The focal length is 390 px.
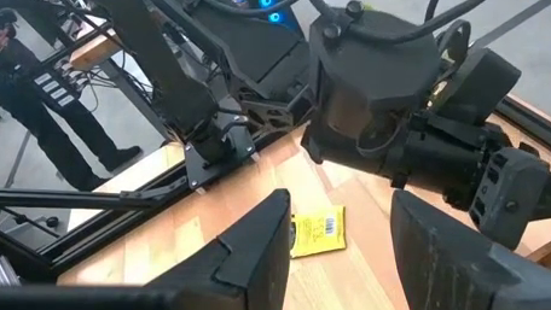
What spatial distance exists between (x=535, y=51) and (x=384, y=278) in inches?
66.35

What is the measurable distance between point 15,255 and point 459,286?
2.476 feet

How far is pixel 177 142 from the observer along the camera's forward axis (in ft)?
2.68

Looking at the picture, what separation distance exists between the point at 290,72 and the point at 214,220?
36.0 cm

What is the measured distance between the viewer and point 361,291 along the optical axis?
41.6cm

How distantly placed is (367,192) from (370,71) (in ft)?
0.99

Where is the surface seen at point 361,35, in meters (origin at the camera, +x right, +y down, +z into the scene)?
(0.051, -0.070, 0.225)

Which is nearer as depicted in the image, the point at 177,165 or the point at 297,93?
the point at 297,93

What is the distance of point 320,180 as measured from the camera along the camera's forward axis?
55.6cm

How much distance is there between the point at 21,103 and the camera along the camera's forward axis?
185.8 cm

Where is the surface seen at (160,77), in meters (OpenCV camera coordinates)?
(-0.151, -0.102, 0.528)

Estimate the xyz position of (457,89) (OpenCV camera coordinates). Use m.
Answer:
(0.131, -0.047, 0.272)

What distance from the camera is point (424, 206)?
96 millimetres

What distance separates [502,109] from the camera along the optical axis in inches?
18.27

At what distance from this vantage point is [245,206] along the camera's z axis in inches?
23.41

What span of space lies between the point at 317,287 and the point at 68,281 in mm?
462

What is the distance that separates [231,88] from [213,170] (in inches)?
14.06

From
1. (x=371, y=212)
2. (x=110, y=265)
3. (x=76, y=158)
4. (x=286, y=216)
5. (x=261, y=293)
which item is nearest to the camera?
(x=261, y=293)

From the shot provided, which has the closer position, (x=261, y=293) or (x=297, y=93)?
(x=261, y=293)

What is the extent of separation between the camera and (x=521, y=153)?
0.22 m

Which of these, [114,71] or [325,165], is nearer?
[325,165]

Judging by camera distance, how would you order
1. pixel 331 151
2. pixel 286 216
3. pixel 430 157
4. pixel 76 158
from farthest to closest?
pixel 76 158 > pixel 331 151 > pixel 430 157 > pixel 286 216

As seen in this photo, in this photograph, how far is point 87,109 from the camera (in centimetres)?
215.8
